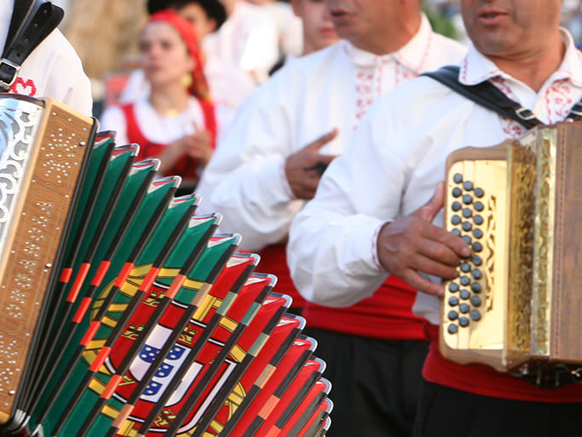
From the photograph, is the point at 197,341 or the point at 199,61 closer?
the point at 197,341

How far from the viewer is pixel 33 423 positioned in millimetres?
2974

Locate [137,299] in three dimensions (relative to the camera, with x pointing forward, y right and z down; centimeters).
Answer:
(313, -26, 14)

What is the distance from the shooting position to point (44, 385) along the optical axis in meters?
3.00

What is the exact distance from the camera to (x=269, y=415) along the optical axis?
3.37m

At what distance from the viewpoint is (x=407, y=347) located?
5.92 meters

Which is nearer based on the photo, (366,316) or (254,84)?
(366,316)

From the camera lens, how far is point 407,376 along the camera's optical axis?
587 centimetres

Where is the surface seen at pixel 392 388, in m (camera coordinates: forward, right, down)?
(5.89, 0.32, 0.53)

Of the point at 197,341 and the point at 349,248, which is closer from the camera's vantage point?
the point at 197,341

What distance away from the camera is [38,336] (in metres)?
2.97

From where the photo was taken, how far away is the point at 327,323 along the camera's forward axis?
19.8 feet

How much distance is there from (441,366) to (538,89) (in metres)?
0.76

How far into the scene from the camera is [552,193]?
423 cm

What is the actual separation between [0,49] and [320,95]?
3253 mm

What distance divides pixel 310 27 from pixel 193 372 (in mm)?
5215

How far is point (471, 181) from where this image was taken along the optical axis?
4.24m

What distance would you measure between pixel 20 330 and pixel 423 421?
2.04 metres

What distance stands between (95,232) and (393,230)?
4.77 feet

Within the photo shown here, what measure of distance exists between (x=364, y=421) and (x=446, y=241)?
1819mm

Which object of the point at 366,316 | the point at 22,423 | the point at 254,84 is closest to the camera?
the point at 22,423

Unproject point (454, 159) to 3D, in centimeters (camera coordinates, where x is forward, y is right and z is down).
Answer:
(426, 37, -13)

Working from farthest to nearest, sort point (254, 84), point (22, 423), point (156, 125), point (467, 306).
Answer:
point (254, 84), point (156, 125), point (467, 306), point (22, 423)
